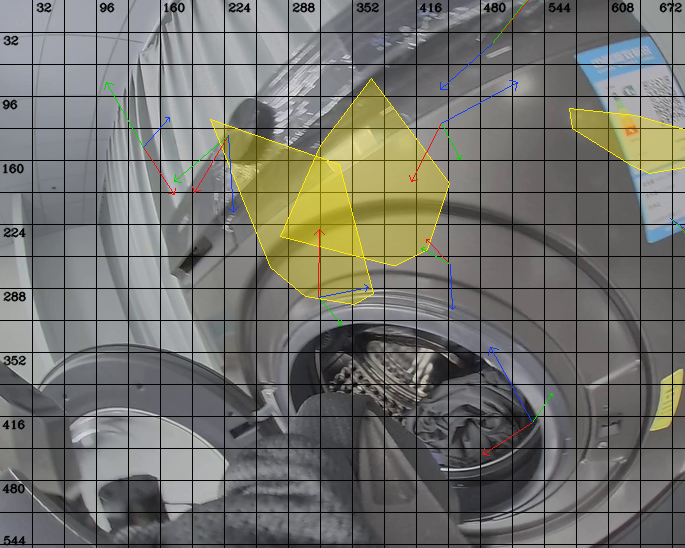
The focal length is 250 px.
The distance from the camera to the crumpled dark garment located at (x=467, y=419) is 31.2 centimeters.
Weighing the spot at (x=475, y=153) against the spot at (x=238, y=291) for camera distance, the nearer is the spot at (x=475, y=153).
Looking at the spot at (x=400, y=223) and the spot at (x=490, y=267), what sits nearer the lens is the spot at (x=490, y=267).
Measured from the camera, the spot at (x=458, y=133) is 12.4 centimeters away.
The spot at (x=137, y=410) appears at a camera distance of 24.6 centimeters.
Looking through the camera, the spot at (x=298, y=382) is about 31.1 centimeters away.
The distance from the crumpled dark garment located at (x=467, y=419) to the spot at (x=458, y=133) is 37.7 centimeters.
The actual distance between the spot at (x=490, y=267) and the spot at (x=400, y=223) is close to 6.6 centimeters.
